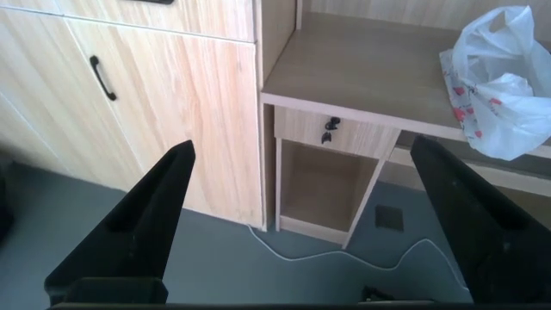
the spot at (29,152) distance from lens (cm): 118
the spot at (402,250) → the spot at (366,260) length (cm): 15
range the spot at (251,101) to the spot at (356,134) (cm): 25
